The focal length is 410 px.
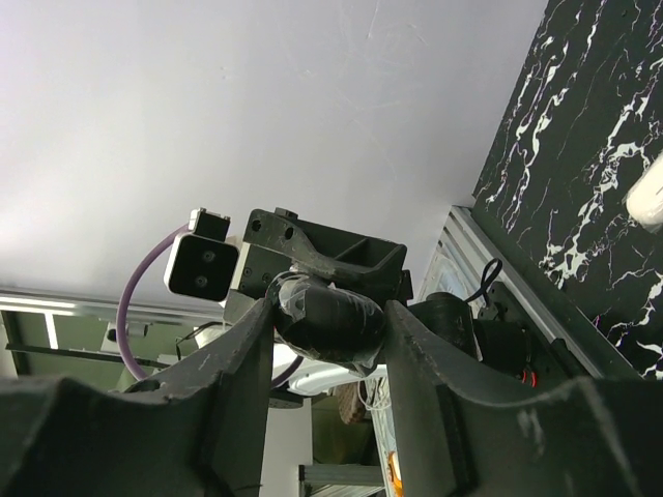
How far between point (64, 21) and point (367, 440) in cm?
257.2

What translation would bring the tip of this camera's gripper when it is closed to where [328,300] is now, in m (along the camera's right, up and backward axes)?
(0.000, 0.004, 0.018)

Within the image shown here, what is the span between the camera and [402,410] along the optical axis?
108 mm

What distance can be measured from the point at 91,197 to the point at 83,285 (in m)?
0.191

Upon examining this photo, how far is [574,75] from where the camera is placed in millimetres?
454

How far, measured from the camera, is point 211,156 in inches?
25.26

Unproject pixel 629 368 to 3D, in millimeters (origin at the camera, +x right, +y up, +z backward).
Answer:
(251, -99, -343)

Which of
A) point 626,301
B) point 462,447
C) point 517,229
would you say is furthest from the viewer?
point 517,229

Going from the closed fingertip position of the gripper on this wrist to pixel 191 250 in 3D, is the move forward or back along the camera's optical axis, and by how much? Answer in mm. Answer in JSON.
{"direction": "forward", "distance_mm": 121}

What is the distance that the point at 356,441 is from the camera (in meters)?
2.530

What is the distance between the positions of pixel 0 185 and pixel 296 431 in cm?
207.5

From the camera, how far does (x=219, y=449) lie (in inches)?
2.94

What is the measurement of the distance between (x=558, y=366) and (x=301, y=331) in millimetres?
73

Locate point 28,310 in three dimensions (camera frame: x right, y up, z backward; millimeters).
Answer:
(-572, -107, -747)

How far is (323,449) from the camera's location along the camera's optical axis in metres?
2.526

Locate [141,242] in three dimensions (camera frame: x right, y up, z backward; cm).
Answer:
(-34.3, 1.8, -71.4)

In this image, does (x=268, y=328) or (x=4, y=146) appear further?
(x=4, y=146)

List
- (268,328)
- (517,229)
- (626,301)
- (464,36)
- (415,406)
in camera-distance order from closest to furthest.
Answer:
(415,406)
(268,328)
(626,301)
(517,229)
(464,36)

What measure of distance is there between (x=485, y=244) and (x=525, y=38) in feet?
0.952

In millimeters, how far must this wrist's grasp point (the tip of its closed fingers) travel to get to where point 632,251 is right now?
335

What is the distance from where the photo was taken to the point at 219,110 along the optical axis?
0.604 meters

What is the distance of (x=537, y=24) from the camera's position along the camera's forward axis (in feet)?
1.759

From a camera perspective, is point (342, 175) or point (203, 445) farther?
point (342, 175)

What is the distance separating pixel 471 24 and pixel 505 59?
0.232 ft

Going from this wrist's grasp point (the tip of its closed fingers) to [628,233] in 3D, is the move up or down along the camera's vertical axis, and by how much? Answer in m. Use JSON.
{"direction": "up", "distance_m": 0.037}

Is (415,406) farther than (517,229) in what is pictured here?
No

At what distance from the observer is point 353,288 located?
17.2 cm
